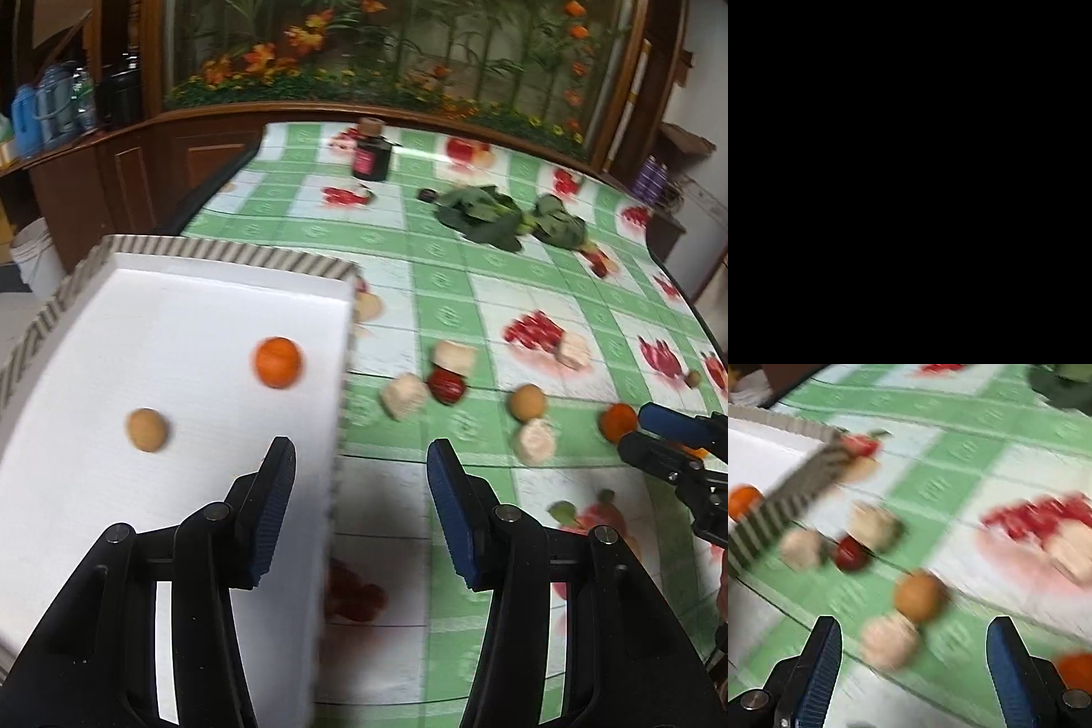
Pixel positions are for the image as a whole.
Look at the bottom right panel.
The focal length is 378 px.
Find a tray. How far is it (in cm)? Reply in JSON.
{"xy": [777, 514], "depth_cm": 26.3}
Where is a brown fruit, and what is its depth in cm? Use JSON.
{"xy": [919, 596], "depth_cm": 18.7}
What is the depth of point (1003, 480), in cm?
26.2
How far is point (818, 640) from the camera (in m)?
0.101
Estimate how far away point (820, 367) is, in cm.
49.0
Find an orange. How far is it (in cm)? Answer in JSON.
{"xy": [1087, 676], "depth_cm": 13.4}
